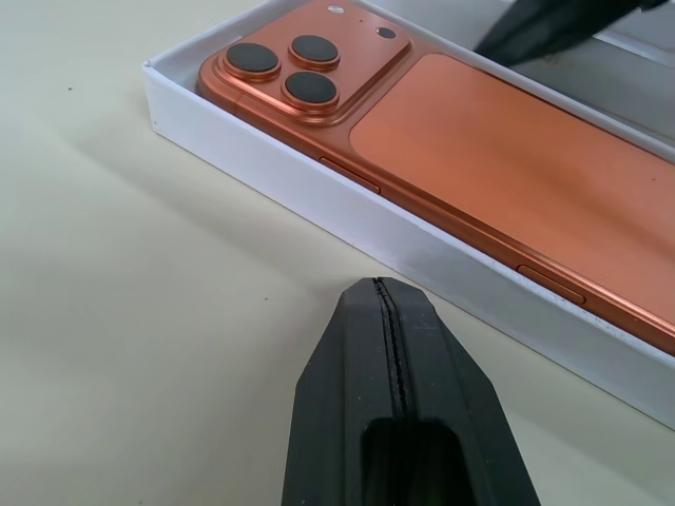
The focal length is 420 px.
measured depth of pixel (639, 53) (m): 0.211
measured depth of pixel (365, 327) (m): 0.073
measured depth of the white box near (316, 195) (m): 0.107
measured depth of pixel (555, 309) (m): 0.093
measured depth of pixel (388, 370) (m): 0.063
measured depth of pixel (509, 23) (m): 0.163
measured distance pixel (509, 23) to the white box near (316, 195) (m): 0.120
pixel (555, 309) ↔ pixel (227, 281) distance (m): 0.076
